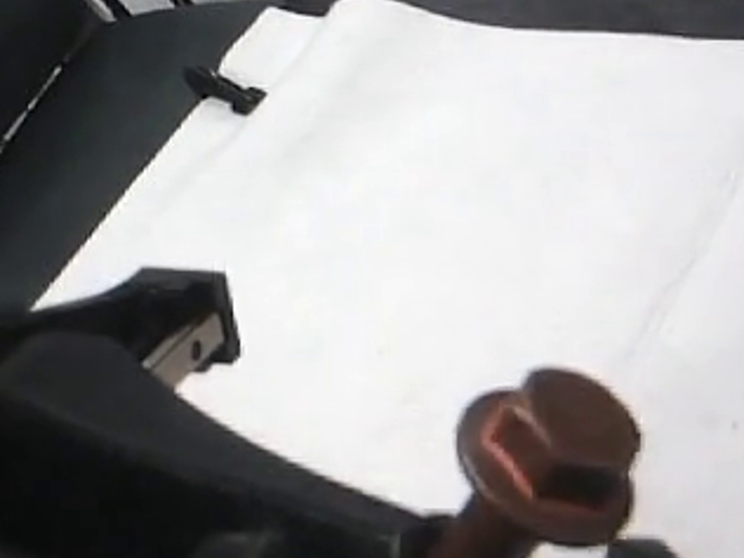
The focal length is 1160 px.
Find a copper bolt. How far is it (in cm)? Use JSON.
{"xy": [549, 446], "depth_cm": 11.3}
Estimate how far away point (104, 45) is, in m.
1.587
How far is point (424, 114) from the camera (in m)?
0.660
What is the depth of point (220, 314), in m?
0.226
